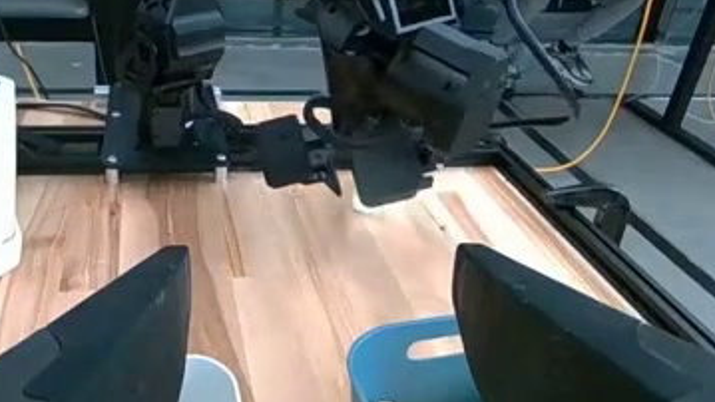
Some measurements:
**Range to the spot at pixel (405, 122)? [cm]**
Approx. 48.1 centimeters

**From this vantage point, how far off is the spot at pixel (112, 166)? [cm]**
Approx. 59.3 centimeters

**The spot at pixel (576, 263) — depth? [cm]**
Approx. 60.3 centimeters

